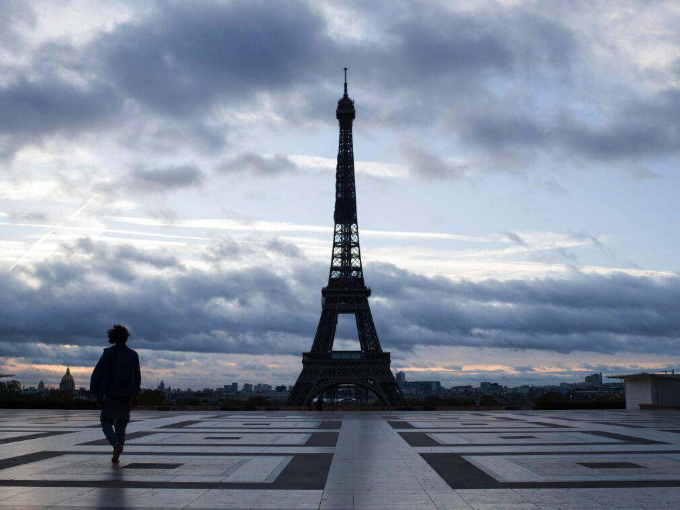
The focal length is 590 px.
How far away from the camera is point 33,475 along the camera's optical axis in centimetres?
769

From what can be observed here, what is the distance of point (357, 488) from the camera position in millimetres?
6997

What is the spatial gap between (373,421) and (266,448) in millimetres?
10487

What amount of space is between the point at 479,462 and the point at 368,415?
18.4m

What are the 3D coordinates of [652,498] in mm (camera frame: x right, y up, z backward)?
(3296, -2574, -6277)

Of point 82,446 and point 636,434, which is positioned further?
point 636,434

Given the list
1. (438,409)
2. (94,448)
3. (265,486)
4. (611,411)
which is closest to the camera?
(265,486)

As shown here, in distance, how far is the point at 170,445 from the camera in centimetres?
1172

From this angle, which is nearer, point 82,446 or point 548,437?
point 82,446

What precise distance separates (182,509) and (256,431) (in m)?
10.2

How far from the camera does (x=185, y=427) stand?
55.2 ft

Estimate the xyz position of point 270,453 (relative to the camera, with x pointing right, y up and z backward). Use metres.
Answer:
(-1.22, -3.52, -10.49)

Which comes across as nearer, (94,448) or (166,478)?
(166,478)

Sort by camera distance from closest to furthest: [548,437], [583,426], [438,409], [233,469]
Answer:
[233,469], [548,437], [583,426], [438,409]

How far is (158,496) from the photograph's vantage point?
6.31 m

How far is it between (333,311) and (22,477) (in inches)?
2634

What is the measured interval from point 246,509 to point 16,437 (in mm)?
9633

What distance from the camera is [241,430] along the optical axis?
52.6 ft

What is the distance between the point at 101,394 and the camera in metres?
9.11

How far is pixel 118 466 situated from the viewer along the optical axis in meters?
8.52

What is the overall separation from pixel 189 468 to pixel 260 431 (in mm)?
7657

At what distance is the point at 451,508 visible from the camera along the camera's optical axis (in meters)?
5.84

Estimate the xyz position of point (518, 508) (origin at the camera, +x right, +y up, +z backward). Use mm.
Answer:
(1764, -2506, -5874)
